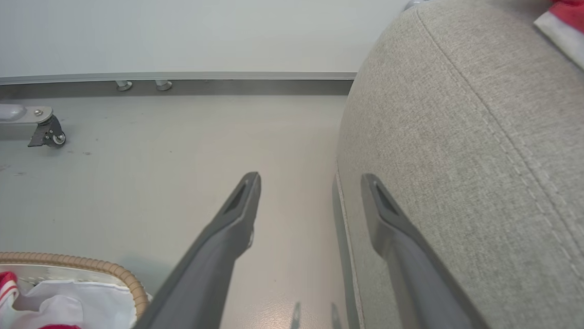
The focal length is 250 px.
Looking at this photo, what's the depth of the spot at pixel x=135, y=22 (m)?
0.471m.

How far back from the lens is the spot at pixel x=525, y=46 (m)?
0.138m.

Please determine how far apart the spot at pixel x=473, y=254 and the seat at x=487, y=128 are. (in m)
0.065m.

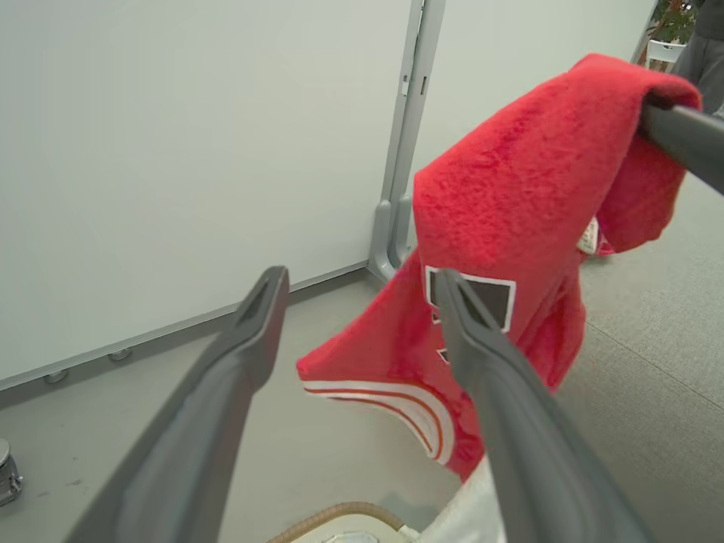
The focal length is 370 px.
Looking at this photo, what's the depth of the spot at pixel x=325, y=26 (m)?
0.533m.

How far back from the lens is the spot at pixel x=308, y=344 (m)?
0.746m.

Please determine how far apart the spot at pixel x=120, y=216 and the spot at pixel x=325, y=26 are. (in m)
0.412m.

